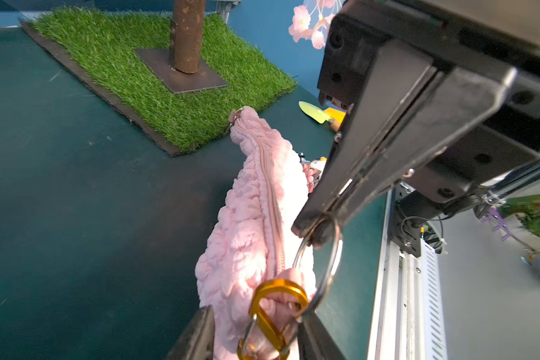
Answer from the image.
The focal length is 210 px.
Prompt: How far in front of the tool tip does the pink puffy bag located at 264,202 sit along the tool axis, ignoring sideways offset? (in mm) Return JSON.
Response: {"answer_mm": 75}

